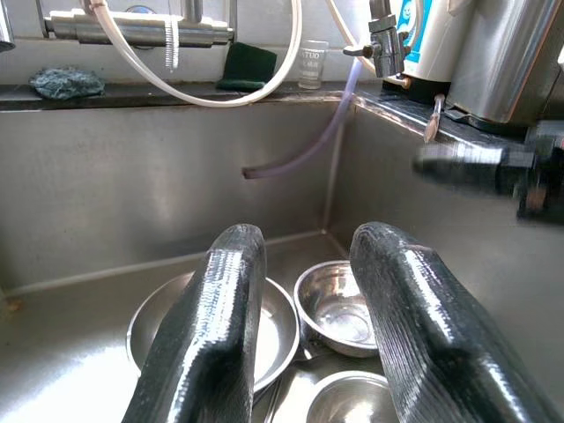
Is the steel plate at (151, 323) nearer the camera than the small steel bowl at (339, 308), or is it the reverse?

The steel plate.

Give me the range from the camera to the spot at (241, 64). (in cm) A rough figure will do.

Approximately 46 cm.

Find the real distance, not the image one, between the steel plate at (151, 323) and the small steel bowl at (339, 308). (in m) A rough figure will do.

Approximately 0.23 m.

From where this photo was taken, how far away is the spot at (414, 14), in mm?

Approximately 379 mm.

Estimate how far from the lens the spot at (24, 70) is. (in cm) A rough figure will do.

Approximately 36 cm.

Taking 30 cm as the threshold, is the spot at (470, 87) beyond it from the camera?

Yep.

